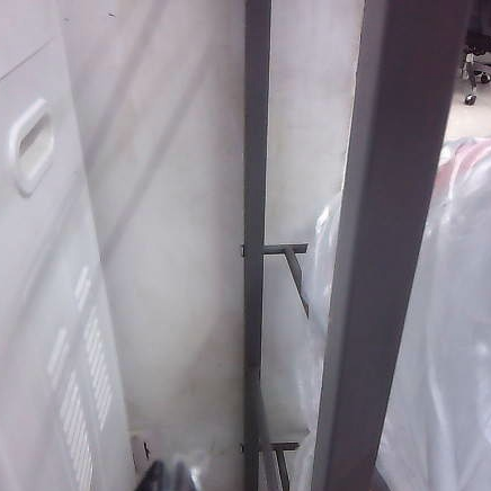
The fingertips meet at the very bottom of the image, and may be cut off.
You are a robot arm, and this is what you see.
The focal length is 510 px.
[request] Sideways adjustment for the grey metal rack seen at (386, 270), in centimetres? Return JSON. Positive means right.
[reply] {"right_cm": 5.5}
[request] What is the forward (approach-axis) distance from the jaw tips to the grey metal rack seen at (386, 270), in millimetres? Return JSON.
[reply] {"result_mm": 57}
